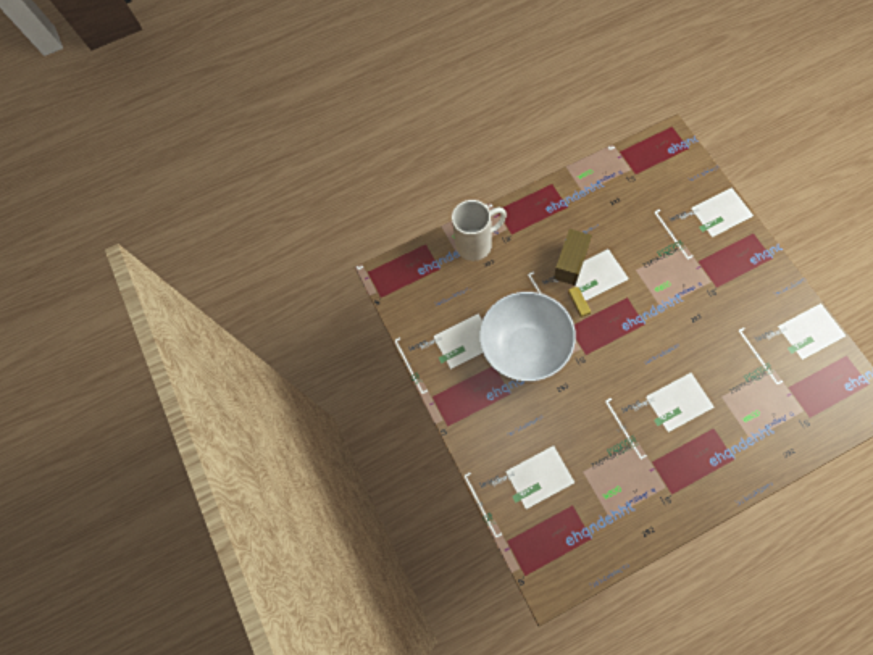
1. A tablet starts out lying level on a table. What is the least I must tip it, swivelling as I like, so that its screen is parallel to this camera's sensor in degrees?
23°
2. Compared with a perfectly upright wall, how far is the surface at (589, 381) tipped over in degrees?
90°
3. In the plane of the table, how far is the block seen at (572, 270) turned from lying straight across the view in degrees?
69°
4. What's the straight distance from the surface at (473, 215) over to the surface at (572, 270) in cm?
22.0 cm
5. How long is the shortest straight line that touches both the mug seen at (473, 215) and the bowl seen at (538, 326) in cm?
11.7 cm
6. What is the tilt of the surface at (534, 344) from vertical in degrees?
90°
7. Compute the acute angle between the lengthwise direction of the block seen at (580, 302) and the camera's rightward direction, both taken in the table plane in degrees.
69°
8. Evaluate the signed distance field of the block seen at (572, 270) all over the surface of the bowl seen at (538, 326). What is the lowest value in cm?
6.3 cm
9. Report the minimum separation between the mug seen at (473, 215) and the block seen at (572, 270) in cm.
12.4 cm
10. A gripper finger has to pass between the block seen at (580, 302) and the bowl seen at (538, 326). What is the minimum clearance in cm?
4.5 cm
